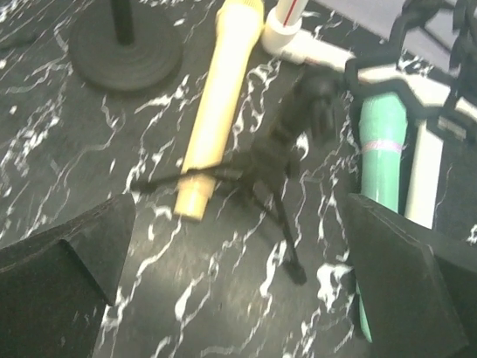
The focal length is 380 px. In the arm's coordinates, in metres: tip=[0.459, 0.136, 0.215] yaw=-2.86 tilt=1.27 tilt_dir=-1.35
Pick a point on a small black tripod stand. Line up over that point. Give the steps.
Small black tripod stand: pixel (300, 115)
Going straight down, the gripper lands at: (196, 259)
Error right in the picture ≈ 0.034 m
Error up in the picture ≈ 0.047 m
Picture right, in the arm's axes = (cos(yaw), sin(yaw)) = (cos(-2.86), sin(-2.86)) = (-0.961, -0.278)
Picture up, in the arm's axes = (-sin(yaw), cos(yaw)) = (0.278, -0.961)
Move = error right × picture right + error up × picture up = 0.034 × (-0.961, -0.278) + 0.047 × (0.278, -0.961) = (-0.020, -0.055) m
Goal = tip + move = (0.459, 0.136) + (-0.020, -0.055) = (0.439, 0.081) m
Distance to move = √((-0.020)² + (-0.055)²) = 0.059 m
Lined up before moving (within 0.02 m)? 0.059 ≥ 0.02, so no
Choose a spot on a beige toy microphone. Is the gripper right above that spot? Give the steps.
Beige toy microphone: pixel (241, 10)
Going straight down, the gripper lands at: (196, 259)
Error right in the picture ≈ 0.032 m
Error up in the picture ≈ 0.228 m
Picture right, in the arm's axes = (cos(yaw), sin(yaw)) = (cos(-2.86), sin(-2.86)) = (-0.961, -0.278)
Picture up, in the arm's axes = (-sin(yaw), cos(yaw)) = (0.278, -0.961)
Move = error right × picture right + error up × picture up = 0.032 × (-0.961, -0.278) + 0.228 × (0.278, -0.961) = (0.033, -0.228) m
Goal = tip + move = (0.459, 0.136) + (0.033, -0.228) = (0.492, -0.092) m
Distance to move = √(0.033² + (-0.228)²) = 0.230 m
Lined up (within 0.02 m)? 0.230 ≥ 0.02, so no
